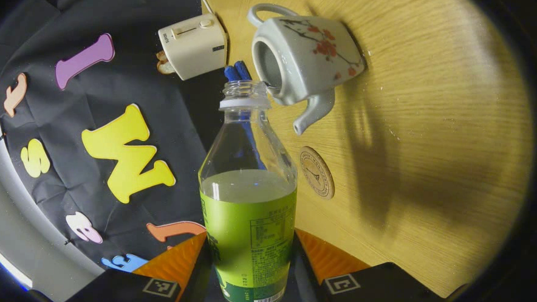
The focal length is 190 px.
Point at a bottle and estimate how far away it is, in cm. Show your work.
Position in the image: (246, 175)
Edge pixels: (200, 195), (296, 195)
Apparent size = 296 - 200 = 96 px
Physical size ≈ 5.2 cm
Depth = focal length × physical size / apparent size = 190 × 5.2 / 96 = 10.3 cm
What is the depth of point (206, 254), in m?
0.11
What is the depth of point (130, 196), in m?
0.59
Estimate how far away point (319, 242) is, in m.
0.11
